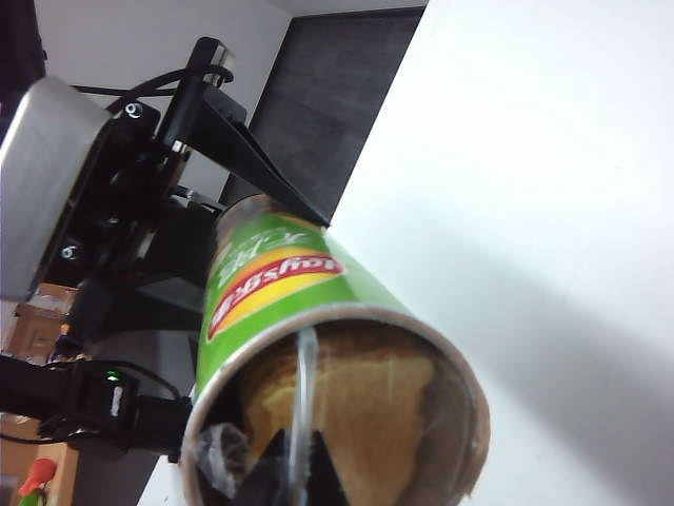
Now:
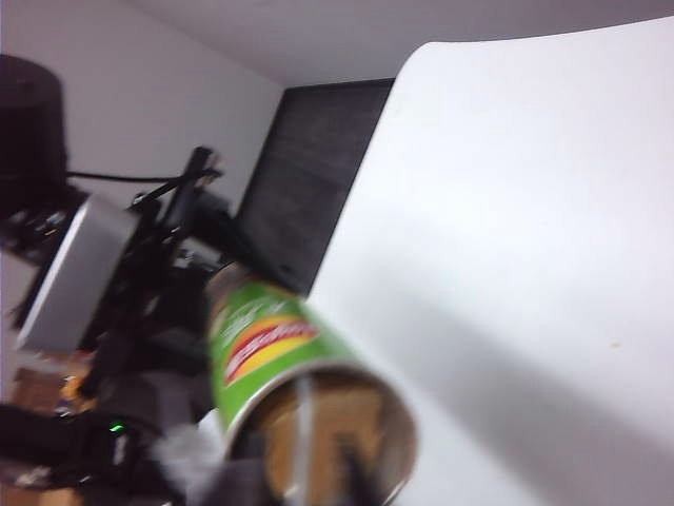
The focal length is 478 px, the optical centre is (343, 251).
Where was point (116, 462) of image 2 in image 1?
[113, 413]
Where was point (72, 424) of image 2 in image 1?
[65, 372]
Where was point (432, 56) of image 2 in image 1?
out of view
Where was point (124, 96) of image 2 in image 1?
[121, 20]
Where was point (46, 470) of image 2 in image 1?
[38, 422]
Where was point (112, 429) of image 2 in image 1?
[109, 378]
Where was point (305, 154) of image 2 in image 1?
[312, 90]
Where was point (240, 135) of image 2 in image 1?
[244, 67]
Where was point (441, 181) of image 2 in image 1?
[484, 121]
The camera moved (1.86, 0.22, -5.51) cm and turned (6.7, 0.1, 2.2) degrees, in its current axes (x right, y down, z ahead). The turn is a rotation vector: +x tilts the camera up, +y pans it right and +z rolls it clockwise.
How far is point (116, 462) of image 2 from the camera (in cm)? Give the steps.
In image 1: (113, 413)
Lens distortion: small
With the camera's turn undone = (113, 413) rotated by (-6.7, -0.1, -2.2) degrees = (108, 488)
Parallax in y = 488 - 462 = 26 px
Pixels from centre = 488 - 251 = 237 px
Depth = (focal length × move down - pixels from centre × move ahead) / parallax = (478 × 0.22 - 237 × (-5.51)) / 26 = (105.16 - (-1305.87)) / 26 = 1411.03 / 26 = 54.3 cm
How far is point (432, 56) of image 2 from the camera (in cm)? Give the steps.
In image 1: out of view, so can't triangulate
Depth ≈ 57.6 cm
